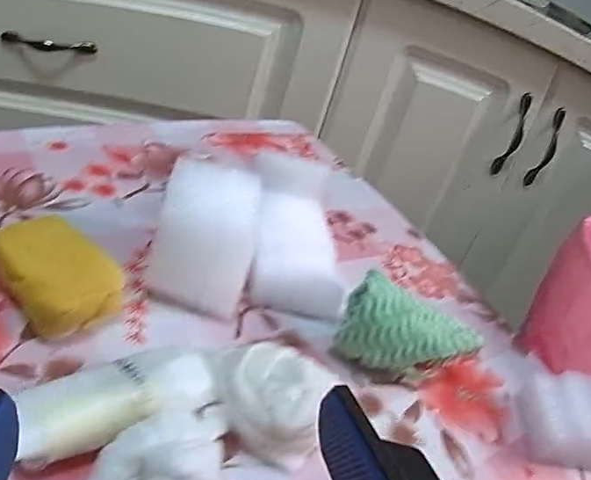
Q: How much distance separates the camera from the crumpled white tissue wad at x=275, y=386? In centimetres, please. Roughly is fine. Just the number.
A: 22
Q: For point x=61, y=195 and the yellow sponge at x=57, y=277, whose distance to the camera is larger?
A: point x=61, y=195
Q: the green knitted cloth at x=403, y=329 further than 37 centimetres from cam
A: no
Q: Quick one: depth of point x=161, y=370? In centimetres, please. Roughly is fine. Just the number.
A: 21
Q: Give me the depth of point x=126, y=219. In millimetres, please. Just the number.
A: 342
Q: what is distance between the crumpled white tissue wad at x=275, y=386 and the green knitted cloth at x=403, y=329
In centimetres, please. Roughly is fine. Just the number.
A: 9
